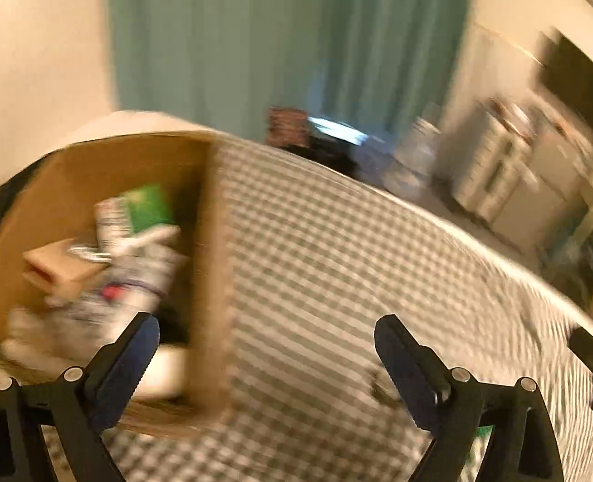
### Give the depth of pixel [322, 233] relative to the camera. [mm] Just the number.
395

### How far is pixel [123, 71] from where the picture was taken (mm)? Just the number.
580

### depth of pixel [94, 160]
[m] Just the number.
0.269

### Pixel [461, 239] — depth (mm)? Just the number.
418

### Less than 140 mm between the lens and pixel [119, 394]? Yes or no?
yes

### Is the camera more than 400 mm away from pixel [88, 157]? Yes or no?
no

